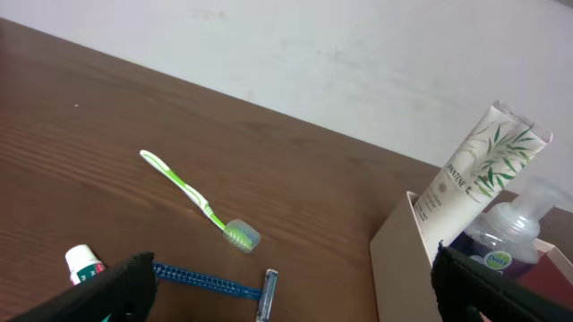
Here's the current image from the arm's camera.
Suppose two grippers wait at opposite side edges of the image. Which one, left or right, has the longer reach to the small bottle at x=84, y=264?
right

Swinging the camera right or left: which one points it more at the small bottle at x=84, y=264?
left

